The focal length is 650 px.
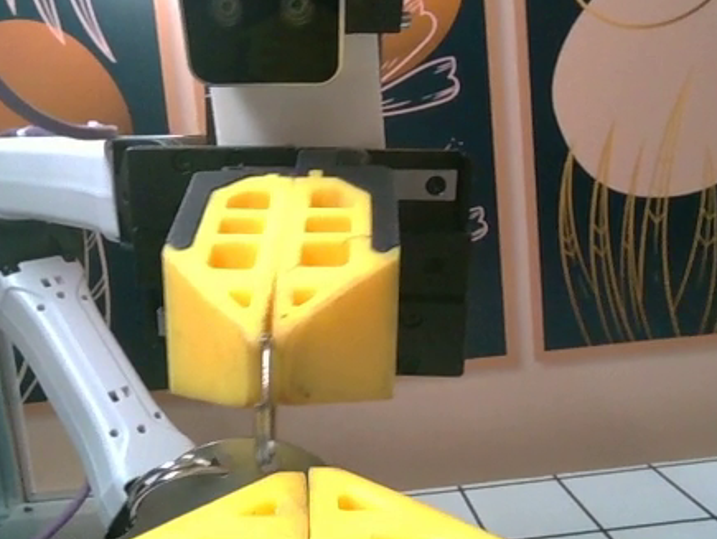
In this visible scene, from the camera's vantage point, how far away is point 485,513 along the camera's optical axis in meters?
0.637

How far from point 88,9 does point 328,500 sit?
2.342 feet

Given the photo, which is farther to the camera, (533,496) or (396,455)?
(396,455)

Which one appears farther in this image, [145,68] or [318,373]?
[145,68]

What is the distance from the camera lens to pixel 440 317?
0.196 meters

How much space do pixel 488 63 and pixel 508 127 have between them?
7.2 centimetres

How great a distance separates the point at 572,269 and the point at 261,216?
662 millimetres

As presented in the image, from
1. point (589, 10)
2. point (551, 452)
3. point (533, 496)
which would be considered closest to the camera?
point (533, 496)

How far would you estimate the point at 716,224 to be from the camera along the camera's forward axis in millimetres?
766

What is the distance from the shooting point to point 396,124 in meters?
0.712

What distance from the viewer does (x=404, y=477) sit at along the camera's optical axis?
757 millimetres

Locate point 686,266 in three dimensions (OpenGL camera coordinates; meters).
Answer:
(0.368, 0.004, -0.769)

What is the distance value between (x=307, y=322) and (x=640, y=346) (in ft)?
2.421

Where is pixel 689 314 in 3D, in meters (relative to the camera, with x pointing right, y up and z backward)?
(0.375, -0.051, -0.777)

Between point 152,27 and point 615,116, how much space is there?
1.672ft

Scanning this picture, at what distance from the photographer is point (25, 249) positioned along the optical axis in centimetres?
45.3

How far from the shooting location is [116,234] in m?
0.336

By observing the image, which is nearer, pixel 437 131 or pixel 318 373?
pixel 318 373

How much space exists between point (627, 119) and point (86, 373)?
61.6 centimetres

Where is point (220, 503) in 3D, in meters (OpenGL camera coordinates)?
(-0.017, -0.029, -0.079)

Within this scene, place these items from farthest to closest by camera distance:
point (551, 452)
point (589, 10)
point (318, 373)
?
point (551, 452)
point (589, 10)
point (318, 373)

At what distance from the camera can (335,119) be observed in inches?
7.67

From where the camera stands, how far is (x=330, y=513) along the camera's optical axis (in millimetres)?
77
